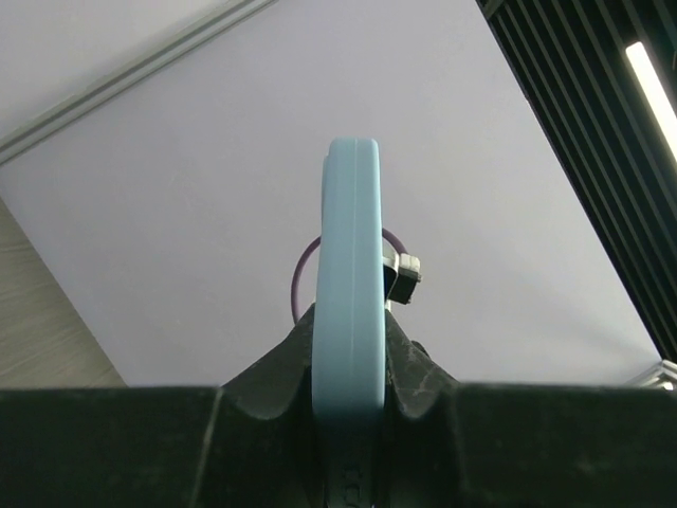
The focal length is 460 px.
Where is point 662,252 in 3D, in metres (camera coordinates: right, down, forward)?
(1.944, -0.010, 2.644)

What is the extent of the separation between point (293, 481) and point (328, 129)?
83.8 centimetres

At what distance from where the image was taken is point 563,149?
295.5cm

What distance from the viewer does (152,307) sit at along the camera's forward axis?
886 millimetres

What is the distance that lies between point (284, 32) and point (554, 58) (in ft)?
7.77

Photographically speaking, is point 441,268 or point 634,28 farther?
point 634,28

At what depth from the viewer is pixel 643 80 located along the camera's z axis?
208.5 cm

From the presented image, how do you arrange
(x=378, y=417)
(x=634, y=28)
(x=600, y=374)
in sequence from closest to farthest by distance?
(x=378, y=417) < (x=600, y=374) < (x=634, y=28)

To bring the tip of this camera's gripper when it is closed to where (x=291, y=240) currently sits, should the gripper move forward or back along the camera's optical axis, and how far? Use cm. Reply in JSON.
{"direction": "forward", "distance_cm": 73.3}

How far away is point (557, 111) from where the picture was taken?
111.04 inches

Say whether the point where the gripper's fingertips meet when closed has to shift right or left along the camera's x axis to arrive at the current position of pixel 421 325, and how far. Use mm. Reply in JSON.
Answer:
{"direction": "right", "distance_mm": 164}

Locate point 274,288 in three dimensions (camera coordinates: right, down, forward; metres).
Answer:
(-0.123, 0.067, 0.891)

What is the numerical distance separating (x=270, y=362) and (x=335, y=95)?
823 millimetres

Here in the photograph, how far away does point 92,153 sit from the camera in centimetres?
85.2

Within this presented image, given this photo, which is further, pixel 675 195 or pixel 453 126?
pixel 675 195

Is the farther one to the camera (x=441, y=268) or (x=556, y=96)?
(x=556, y=96)

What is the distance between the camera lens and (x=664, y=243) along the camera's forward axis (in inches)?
101.64

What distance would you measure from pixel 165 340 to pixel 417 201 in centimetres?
55.5

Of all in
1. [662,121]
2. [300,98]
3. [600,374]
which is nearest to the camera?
[300,98]

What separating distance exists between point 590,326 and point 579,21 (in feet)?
6.88

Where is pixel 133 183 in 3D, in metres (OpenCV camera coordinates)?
(-0.380, -0.131, 0.861)

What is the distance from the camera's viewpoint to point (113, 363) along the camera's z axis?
2.850ft

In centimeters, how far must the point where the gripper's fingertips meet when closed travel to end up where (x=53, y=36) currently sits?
70.9

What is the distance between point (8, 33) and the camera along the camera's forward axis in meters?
0.59

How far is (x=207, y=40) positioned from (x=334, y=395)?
89.4 cm

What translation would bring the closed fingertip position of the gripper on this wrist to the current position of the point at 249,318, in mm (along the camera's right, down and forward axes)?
(-175, 106, 746)

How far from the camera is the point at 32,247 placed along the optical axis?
834 millimetres
